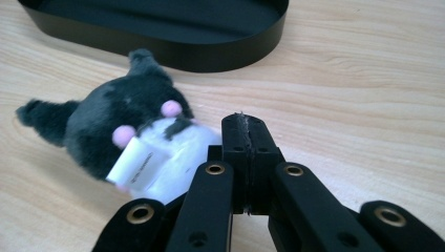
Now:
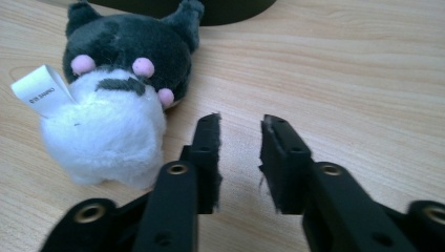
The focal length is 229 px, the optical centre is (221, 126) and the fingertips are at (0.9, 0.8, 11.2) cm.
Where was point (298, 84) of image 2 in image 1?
[299, 135]
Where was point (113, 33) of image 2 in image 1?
[121, 98]
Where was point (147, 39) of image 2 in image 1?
[151, 88]
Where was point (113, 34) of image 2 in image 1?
[122, 99]
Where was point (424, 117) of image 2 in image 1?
[429, 172]
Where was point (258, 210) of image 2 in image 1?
out of view
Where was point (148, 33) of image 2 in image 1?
[146, 84]
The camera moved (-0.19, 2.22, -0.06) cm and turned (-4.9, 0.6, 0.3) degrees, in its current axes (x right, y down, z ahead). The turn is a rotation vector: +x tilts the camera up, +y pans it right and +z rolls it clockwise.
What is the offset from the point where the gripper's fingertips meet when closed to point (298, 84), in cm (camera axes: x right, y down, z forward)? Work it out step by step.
In image 1: (299, 135)
Lens distortion: small
Without the rotation = (299, 135) rotated by (4.9, -0.6, -0.3) degrees = (296, 115)
Shift in y = 115 - 84 = 31 px
Pixels from centre = 115 - 126 = -11 px
Depth = (focal length × move down - pixels from centre × move ahead) / shift = (229 × 2.22 - (-11) × (-0.06)) / 31 = (508.38 - 0.66) / 31 = 507.72 / 31 = 16.4 cm
Right of the camera = (x - centre x) × depth / focal length = (298 - 221) × 16.4 / 229 = 5.5 cm
Down from the camera = (y - centre y) × depth / focal length = (84 - 126) × 16.4 / 229 = -3.0 cm
Offset = (right, down, depth) - fingertips = (5.5, -3.0, 16.4) - (0.9, 0.8, 11.2) = (4.6, -3.8, 5.2) cm
Between the fingers? no
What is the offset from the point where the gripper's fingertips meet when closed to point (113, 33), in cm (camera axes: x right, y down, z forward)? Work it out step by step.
In image 1: (121, 98)
Lens distortion: small
Without the rotation = (121, 98) rotated by (4.9, -0.6, -0.3) degrees = (116, 78)
Shift in y = 78 - 33 = 45 px
Pixels from centre = 78 - 126 = -48 px
Depth = (focal length × move down - pixels from centre × move ahead) / shift = (229 × 2.22 - (-48) × (-0.06)) / 45 = (508.38 - 2.88) / 45 = 505.5 / 45 = 11.2 cm
Right of the camera = (x - centre x) × depth / focal length = (113 - 221) × 11.2 / 229 = -5.3 cm
Down from the camera = (y - centre y) × depth / focal length = (33 - 126) × 11.2 / 229 = -4.5 cm
Offset = (right, down, depth) - fingertips = (-5.3, -4.5, 11.2) - (0.9, 0.8, 11.2) = (-6.2, -5.3, 0.0) cm
Between the fingers? no
